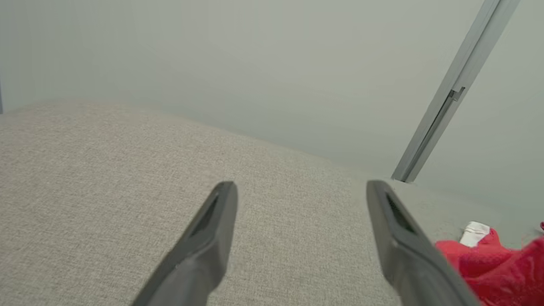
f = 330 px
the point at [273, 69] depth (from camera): 0.70 m.
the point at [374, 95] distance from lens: 0.70 m.
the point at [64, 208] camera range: 0.26 m.
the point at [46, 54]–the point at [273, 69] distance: 0.48 m.
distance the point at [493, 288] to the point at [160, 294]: 0.27 m.
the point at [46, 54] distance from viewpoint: 0.72 m.
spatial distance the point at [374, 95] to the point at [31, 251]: 0.64 m.
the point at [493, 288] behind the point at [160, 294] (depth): 0.17 m.
